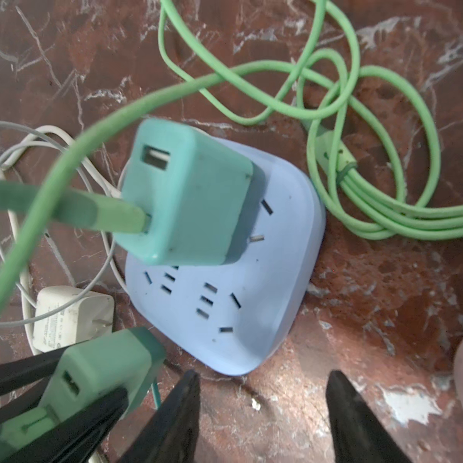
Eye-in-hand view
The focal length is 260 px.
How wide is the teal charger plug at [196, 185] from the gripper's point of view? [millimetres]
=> About 50 millimetres, judging by the image.
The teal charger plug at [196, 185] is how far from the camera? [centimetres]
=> About 7.7 centimetres.
